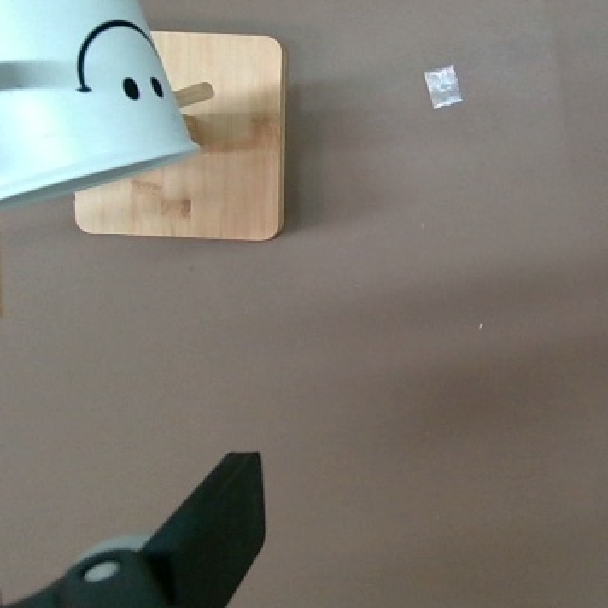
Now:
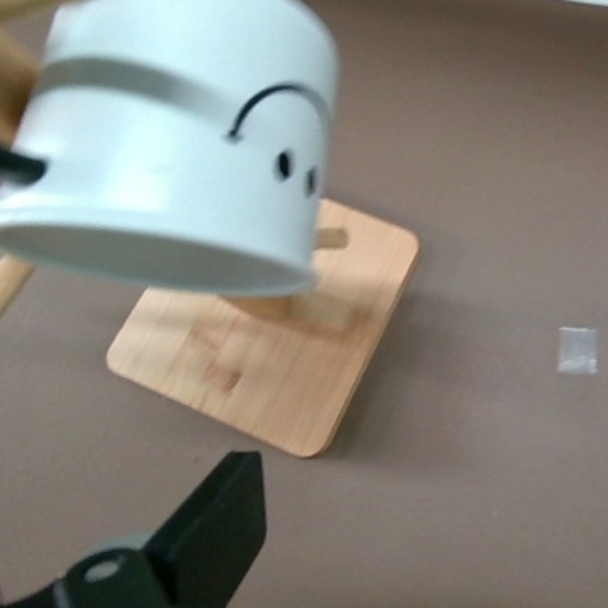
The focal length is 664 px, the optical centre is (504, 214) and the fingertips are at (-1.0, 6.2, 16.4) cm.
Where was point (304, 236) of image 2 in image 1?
[176, 124]
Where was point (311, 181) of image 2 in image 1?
[158, 85]
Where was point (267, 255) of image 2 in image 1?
[158, 155]
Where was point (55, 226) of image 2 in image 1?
[5, 198]
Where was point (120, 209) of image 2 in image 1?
[41, 172]
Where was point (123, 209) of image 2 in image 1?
[43, 171]
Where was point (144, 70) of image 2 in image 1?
out of view
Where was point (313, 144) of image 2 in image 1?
[143, 58]
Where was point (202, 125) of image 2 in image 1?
[58, 92]
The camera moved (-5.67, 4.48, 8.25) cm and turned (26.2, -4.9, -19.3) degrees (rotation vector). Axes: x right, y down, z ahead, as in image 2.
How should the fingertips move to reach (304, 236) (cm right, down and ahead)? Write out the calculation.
In image 1: (176, 124)
Lens distortion: small
Without the rotation = (176, 124) rotated by (-26.2, 4.9, 19.3) degrees = (237, 333)
Parallax in y = 333 - 236 = 97 px
Pixels from centre = 333 - 214 = 119 px
Depth = (focal length · move down - pixels from centre · move ahead) / parallax = (664 · 4.48 - 119 · 8.25) / 97 = (2974.72 - 981.75) / 97 = 1992.97 / 97 = 20.5 cm
Right of the camera = (x - centre x) · depth / focal length = (304 - 504) · 20.5 / 664 = -6.2 cm
Down from the camera = (y - centre y) · depth / focal length = (236 - 214) · 20.5 / 664 = 0.7 cm
From the fingertips = (right, down, depth) - fingertips = (-6.2, 0.7, 20.5) - (-1.0, 6.2, 16.4) = (-5.2, -5.5, 4.1) cm
Between the fingers? no
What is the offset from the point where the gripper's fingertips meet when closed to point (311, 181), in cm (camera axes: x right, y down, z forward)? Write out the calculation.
In image 1: (158, 85)
Lens distortion: small
Without the rotation = (158, 85) rotated by (-26.2, 4.9, 19.3) degrees = (241, 294)
Parallax in y = 294 - 181 = 113 px
Pixels from centre = 294 - 214 = 80 px
Depth = (focal length · move down - pixels from centre · move ahead) / parallax = (664 · 4.48 - 80 · 8.25) / 113 = (2974.72 - 660) / 113 = 2314.72 / 113 = 20.5 cm
Right of the camera = (x - centre x) · depth / focal length = (311 - 504) · 20.5 / 664 = -6.0 cm
Down from the camera = (y - centre y) · depth / focal length = (181 - 214) · 20.5 / 664 = -1.0 cm
From the fingertips = (right, down, depth) - fingertips = (-6.0, -1.0, 20.5) - (-1.0, 6.2, 16.4) = (-5.0, -7.2, 4.1) cm
Between the fingers? no
